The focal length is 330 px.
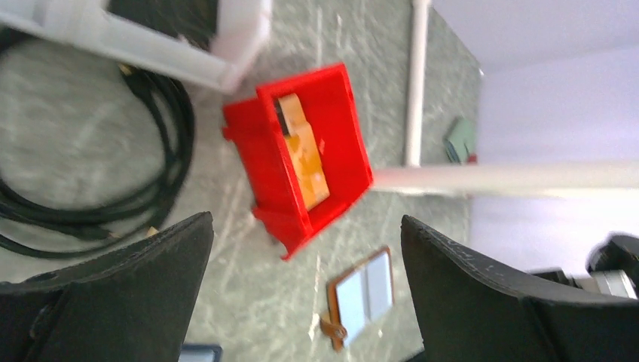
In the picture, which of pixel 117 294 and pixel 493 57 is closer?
pixel 117 294

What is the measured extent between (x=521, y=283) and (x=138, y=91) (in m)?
0.29

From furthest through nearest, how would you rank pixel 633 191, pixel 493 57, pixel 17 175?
pixel 493 57 > pixel 633 191 > pixel 17 175

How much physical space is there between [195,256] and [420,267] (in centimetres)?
8.8

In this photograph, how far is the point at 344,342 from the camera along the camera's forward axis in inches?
18.28

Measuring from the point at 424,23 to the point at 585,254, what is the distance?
2.112 ft

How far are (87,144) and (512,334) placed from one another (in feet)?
0.93

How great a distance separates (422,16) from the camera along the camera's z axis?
1.906ft

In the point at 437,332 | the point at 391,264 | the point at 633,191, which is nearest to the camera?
the point at 437,332

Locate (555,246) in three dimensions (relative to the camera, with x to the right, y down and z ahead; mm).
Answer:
(577, 156, 784)

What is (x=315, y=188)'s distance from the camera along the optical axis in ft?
1.31

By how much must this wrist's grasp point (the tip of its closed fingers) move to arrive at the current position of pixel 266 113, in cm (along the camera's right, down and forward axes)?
(-3.7, -7.4, 11.7)

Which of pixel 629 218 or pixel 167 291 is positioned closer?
pixel 167 291

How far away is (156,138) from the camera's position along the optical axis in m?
0.28

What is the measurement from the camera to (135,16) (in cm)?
25.0

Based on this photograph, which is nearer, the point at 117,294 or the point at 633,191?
the point at 117,294

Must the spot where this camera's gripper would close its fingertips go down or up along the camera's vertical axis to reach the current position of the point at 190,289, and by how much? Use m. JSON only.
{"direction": "down", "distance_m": 0.024}

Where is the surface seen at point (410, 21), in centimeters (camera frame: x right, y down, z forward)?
(16.8, -29.7, 59.4)

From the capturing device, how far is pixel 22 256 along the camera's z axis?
21.6 cm

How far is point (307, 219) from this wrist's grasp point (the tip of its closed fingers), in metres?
0.15

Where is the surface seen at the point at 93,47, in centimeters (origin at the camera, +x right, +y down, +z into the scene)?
(-15.0, -9.0, 21.4)

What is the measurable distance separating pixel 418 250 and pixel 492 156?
91.0 cm

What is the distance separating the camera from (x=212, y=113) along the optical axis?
0.31 metres

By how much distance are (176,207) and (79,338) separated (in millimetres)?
238

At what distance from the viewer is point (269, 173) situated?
311 mm

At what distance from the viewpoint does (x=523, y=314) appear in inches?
2.37

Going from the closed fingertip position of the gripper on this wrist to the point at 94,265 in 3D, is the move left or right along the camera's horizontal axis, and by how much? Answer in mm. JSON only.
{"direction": "left", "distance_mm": 53}
